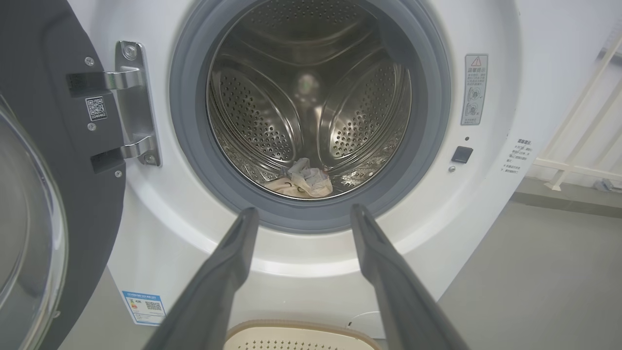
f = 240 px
The point at (578, 184) is how far from the camera?
Answer:
50.8 inches
Find the distance between the steel hinge at (130, 102) and the door at (83, 204).
Answer:
4.7 inches
ok so the steel hinge at (130, 102) and the door at (83, 204), which one is further away from the camera in this shot
Answer:
the steel hinge
How far is the point at (265, 265) beyond the point at (454, 163) as seen from the camera?
Answer:
3.4 inches
Is the point at (560, 214) nearer to the point the photo was taken from than the point at (457, 140)? Answer yes or no.
Answer:
no
Can you tell how far the point at (164, 191) is from the camera?
Answer:
12.6 inches
